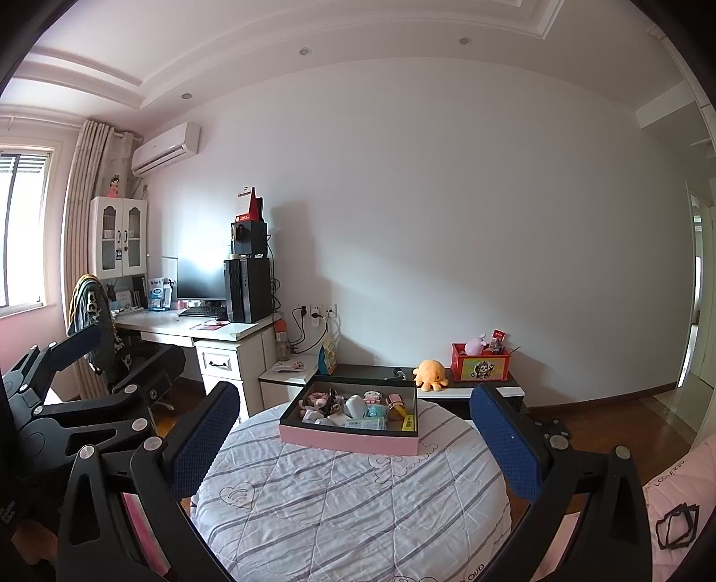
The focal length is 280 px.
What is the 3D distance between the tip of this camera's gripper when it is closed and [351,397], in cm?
52.3

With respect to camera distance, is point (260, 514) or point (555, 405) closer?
point (260, 514)

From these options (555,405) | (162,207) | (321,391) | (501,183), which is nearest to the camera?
(321,391)

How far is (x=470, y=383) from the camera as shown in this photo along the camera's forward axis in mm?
1404

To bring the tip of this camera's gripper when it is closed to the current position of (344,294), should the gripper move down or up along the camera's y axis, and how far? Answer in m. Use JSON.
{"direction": "up", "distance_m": 0.112}

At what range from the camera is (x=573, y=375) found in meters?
1.489

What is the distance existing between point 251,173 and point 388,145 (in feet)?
3.201

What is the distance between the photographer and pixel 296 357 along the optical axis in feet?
5.713

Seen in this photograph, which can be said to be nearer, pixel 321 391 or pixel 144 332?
pixel 321 391

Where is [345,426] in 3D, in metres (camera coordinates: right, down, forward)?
(-0.014, 0.246, 0.530)

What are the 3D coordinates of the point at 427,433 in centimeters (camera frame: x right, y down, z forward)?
(16.4, 27.8, 54.6)

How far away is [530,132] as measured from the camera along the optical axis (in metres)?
1.315

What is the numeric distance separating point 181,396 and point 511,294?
259.8cm

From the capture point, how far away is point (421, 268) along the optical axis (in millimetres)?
1609

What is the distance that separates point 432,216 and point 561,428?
1.680 metres

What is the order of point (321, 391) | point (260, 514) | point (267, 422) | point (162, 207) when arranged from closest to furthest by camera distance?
point (260, 514) → point (267, 422) → point (321, 391) → point (162, 207)

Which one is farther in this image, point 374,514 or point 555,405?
point 555,405

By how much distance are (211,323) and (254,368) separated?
0.391m

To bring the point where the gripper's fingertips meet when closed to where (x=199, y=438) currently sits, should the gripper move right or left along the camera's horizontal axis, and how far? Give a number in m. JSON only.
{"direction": "left", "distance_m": 0.054}

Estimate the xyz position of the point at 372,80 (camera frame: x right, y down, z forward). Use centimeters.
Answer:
(13.7, -159.4, 146.3)

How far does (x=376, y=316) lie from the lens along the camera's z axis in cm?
170.1

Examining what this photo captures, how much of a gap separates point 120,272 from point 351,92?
7.731 feet

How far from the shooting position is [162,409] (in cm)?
168.7

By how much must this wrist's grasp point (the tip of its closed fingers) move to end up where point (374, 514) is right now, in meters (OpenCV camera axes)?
(0.032, 0.281, 0.204)

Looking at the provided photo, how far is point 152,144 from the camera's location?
5.484ft

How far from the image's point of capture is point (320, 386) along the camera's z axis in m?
0.736

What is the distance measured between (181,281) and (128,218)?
3.101 ft
